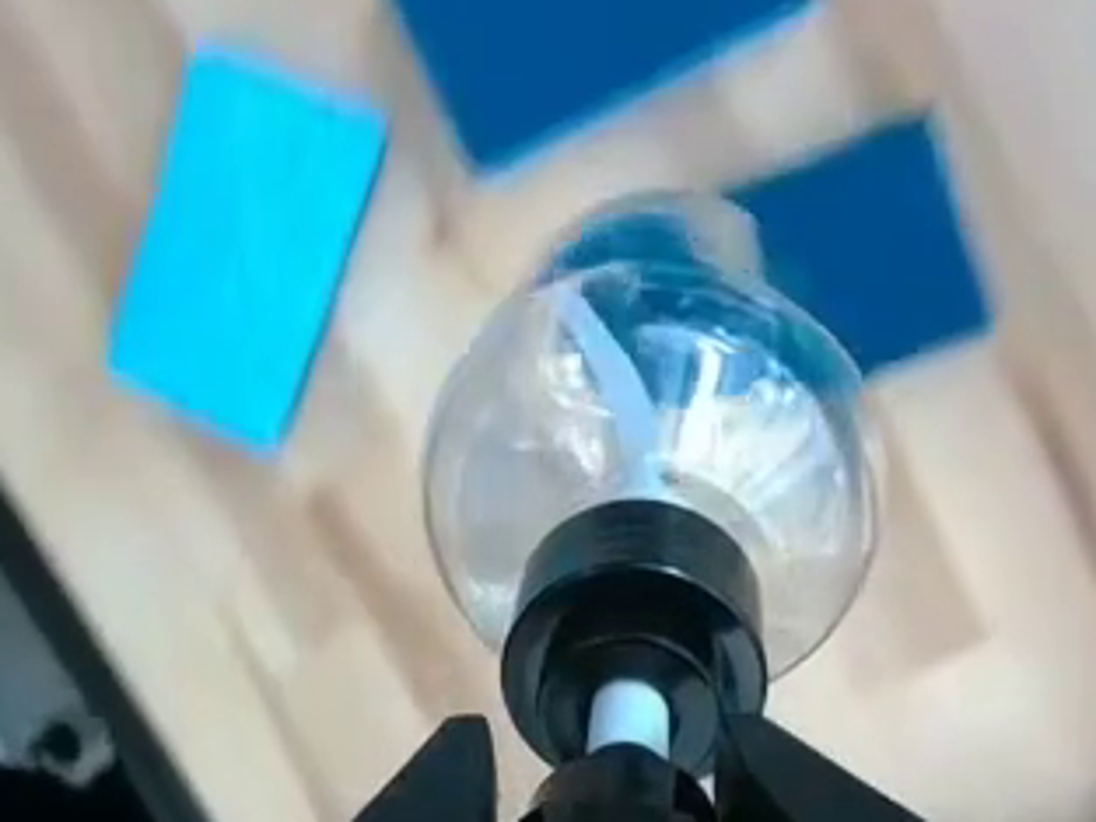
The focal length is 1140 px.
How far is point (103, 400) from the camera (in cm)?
38.9
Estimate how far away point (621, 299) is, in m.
0.155
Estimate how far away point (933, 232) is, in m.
0.316
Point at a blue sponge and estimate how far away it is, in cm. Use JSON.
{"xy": [271, 141], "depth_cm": 34.5}
